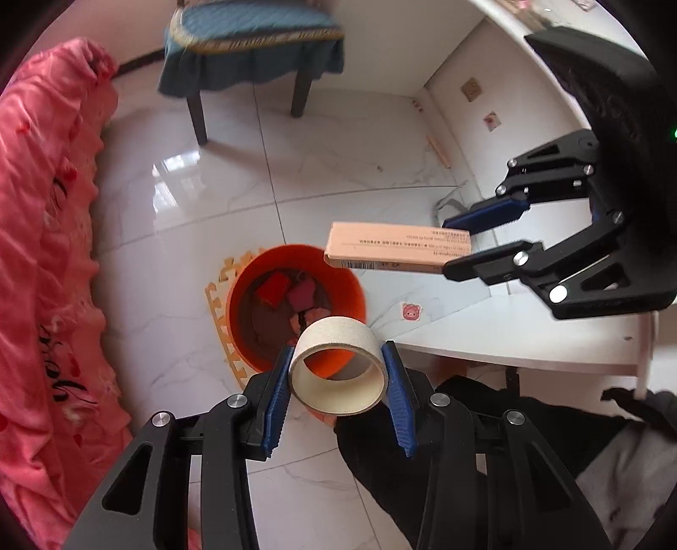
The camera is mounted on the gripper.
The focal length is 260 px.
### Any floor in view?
Yes.

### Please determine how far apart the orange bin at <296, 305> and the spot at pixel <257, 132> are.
0.605 meters.

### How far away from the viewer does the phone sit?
I can't spot any phone.

